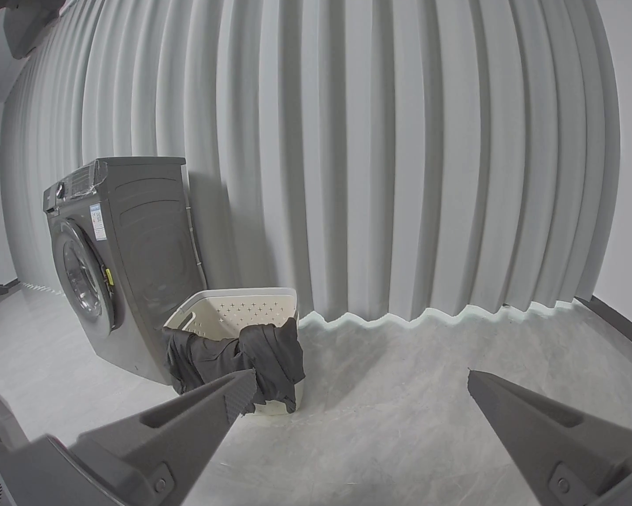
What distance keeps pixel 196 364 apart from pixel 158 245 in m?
0.48

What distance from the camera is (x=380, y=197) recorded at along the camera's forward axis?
90.6 centimetres

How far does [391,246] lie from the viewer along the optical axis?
999 millimetres

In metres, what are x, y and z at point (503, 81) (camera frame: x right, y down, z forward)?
(0.767, -0.764, 0.634)

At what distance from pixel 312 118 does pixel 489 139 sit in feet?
2.54

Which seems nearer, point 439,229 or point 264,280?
point 439,229

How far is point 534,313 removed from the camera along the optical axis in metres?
0.90

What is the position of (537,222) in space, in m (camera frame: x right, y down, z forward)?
(1.040, -0.157, 0.772)

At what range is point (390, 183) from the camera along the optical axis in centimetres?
91.3

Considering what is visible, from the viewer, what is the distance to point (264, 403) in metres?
0.52

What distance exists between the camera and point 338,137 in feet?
2.92

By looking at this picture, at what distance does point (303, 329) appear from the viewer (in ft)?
3.63

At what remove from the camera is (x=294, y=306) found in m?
0.72

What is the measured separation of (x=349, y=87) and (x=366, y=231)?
0.62m

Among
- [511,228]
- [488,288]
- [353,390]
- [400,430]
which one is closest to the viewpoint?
[400,430]

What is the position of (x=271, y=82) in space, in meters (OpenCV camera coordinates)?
(-0.210, -0.714, 0.841)

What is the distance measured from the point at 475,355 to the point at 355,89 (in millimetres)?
1220

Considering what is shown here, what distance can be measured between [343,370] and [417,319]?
1.624 feet

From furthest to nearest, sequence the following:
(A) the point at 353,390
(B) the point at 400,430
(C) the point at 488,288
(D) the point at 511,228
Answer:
(C) the point at 488,288, (D) the point at 511,228, (A) the point at 353,390, (B) the point at 400,430

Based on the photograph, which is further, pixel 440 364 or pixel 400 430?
pixel 440 364

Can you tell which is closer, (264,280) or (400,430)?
(400,430)

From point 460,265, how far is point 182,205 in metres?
1.24

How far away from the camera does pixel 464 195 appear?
0.83 metres
